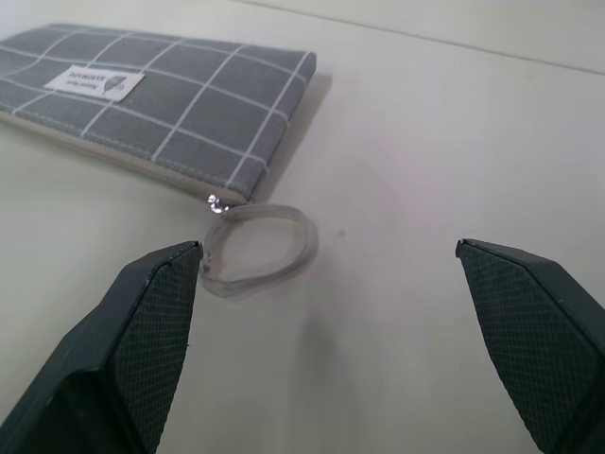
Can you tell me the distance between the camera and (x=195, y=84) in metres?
0.213

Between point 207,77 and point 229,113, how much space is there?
0.036m

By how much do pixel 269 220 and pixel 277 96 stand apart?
8.0 centimetres

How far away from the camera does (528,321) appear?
7.1 cm

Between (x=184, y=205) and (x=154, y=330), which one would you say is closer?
(x=154, y=330)

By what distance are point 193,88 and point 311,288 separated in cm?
13.5

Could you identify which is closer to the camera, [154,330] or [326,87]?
[154,330]

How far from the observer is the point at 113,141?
0.186 m

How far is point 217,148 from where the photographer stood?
0.185 metres

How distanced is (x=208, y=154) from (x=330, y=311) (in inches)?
3.76

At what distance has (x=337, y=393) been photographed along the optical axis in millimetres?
127

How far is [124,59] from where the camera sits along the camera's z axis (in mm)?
235

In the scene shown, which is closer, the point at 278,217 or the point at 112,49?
the point at 278,217

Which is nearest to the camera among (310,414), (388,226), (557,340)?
(557,340)

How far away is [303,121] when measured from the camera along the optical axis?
227mm

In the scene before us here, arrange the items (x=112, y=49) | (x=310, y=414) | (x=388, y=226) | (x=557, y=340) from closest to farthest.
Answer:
(x=557, y=340) → (x=310, y=414) → (x=388, y=226) → (x=112, y=49)

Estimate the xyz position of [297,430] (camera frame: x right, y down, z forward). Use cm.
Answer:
(0.0, 6.4, 11.7)

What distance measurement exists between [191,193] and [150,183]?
2.3 centimetres

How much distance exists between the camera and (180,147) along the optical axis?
18.4 centimetres

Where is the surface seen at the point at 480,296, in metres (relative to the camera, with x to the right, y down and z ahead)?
(0.044, 0.017, 0.090)

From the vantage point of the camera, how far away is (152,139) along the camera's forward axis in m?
0.186

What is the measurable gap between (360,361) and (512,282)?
0.071 metres

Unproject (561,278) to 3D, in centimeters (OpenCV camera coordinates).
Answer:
(5.0, 1.0, 7.0)
